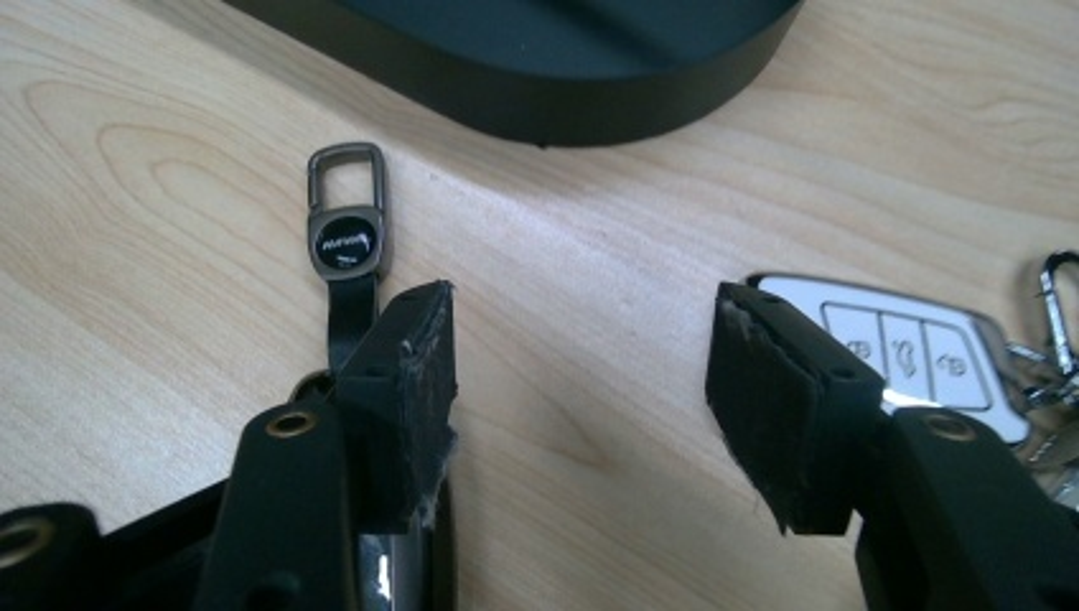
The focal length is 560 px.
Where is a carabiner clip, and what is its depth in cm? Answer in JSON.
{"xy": [347, 230], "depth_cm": 14.5}
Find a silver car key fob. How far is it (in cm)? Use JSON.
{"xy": [930, 344], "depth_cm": 13.0}
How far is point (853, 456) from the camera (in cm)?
7.1
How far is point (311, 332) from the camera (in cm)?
14.6
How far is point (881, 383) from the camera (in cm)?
6.8
